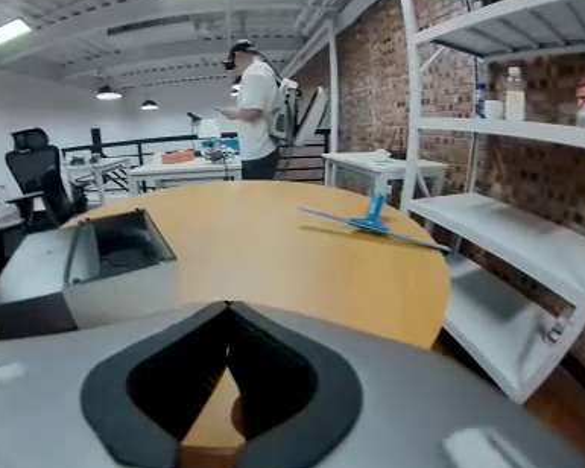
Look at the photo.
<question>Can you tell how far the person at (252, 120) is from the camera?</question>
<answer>118.3 centimetres.</answer>
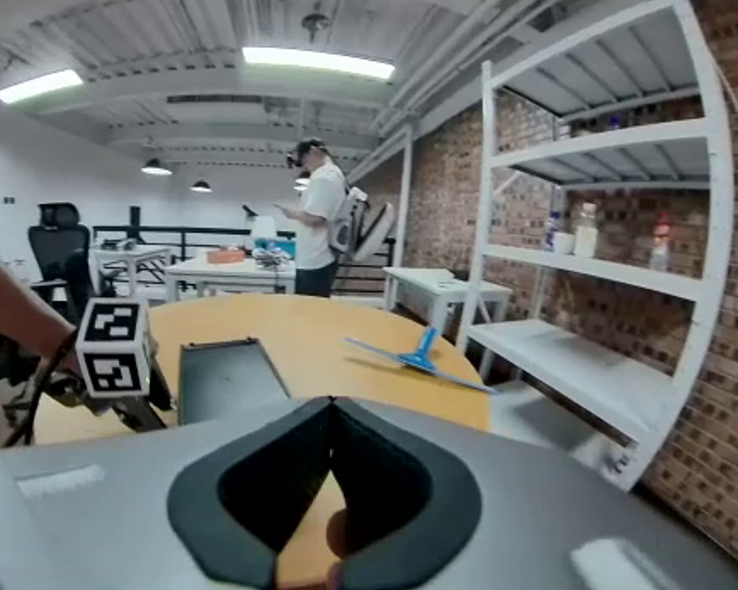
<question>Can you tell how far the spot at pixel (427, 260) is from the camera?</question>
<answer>254.1 centimetres.</answer>
